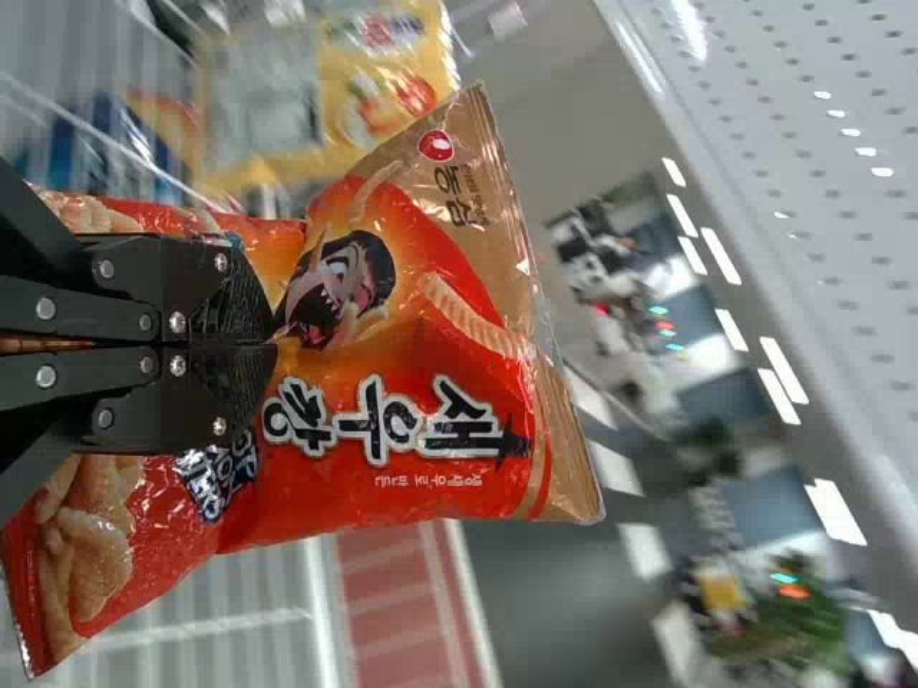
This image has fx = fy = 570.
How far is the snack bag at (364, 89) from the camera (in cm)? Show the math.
Actual size ≈ 22.2 cm
Endpoints: (203, 116), (455, 75)
Size in pixels = sqrt((455 - 203)^2 + (116 - 75)^2) = 255 px
Distance = focal length * actual size / size in pixels = 570 * 22.2 / 255 = 49.6 cm
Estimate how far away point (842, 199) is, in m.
0.315
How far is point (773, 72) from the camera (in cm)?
35.7
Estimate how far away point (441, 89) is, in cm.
48.3
